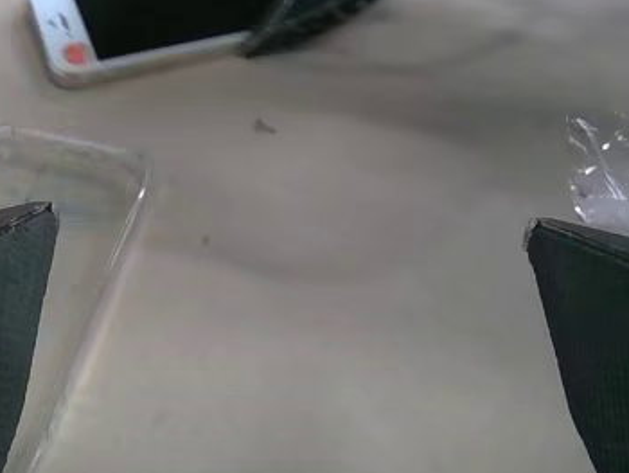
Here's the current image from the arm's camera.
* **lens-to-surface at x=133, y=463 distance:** 163 mm
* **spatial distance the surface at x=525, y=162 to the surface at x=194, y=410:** 137 mm
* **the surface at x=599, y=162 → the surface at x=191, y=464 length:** 167 mm
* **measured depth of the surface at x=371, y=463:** 171 mm
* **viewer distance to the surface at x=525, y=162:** 241 mm
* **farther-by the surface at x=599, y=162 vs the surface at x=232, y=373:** 66 mm
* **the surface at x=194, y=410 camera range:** 173 mm
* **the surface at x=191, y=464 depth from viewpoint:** 165 mm
